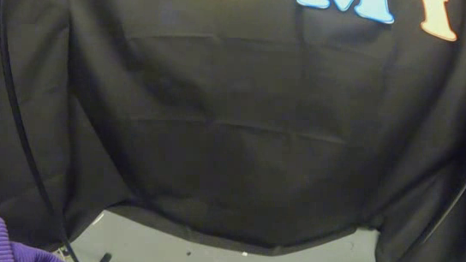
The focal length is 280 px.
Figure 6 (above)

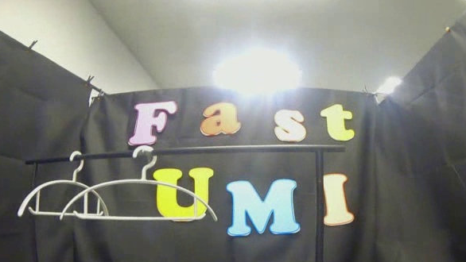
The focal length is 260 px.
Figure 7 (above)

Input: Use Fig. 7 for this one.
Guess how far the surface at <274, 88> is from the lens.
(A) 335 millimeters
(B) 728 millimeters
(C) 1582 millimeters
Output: C
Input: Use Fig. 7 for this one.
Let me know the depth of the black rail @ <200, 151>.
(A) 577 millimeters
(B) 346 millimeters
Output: A
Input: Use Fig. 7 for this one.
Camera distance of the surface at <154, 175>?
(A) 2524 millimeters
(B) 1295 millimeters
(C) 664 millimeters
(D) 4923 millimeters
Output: B
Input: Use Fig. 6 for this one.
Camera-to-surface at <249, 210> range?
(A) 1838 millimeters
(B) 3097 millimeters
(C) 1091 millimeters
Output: C
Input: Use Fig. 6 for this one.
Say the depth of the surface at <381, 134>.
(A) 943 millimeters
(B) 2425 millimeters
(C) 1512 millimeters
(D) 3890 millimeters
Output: A
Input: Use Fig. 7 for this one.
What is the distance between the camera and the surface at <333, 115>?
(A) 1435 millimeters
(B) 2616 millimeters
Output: A
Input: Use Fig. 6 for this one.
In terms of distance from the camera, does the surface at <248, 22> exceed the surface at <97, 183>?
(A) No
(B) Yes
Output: A
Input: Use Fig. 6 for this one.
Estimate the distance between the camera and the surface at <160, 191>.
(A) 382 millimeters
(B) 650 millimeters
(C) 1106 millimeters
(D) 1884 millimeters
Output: C
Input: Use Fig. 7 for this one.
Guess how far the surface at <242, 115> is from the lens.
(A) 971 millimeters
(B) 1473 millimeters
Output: B
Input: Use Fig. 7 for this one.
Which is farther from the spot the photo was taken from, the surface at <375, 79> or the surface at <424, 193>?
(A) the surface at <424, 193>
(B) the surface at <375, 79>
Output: B
